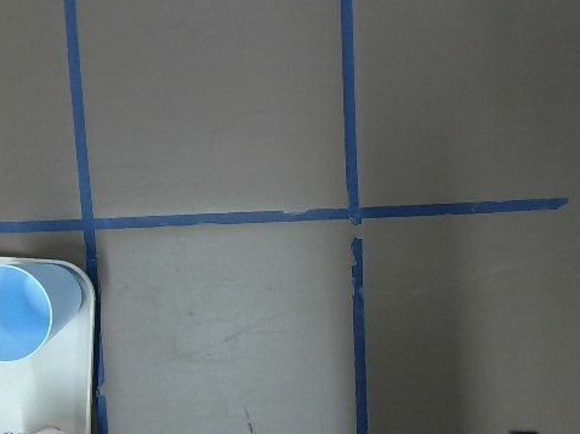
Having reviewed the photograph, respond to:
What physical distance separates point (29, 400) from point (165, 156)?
25.9 cm

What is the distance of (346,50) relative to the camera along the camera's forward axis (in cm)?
49.1

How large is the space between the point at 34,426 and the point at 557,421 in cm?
48.1

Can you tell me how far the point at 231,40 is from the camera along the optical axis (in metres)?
0.494

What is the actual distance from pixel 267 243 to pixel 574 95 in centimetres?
29.3

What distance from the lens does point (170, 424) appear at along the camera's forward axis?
1.685 ft

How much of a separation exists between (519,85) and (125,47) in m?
0.341

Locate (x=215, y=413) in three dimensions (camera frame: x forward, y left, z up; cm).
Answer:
(51.2, 6.9, -18.2)

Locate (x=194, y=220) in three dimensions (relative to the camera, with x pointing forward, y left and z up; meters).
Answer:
(0.503, 0.085, -0.003)

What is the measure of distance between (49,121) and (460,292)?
39.5cm

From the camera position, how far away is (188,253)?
50.5 centimetres

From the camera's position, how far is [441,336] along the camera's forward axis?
0.501m

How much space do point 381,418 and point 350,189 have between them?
0.694 ft

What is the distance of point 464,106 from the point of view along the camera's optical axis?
1.608 ft

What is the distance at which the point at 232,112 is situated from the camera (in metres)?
0.497

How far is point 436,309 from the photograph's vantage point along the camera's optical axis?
500 mm

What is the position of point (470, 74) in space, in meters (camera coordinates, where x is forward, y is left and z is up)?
(0.489, -0.154, 0.122)

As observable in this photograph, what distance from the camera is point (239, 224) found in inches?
19.76
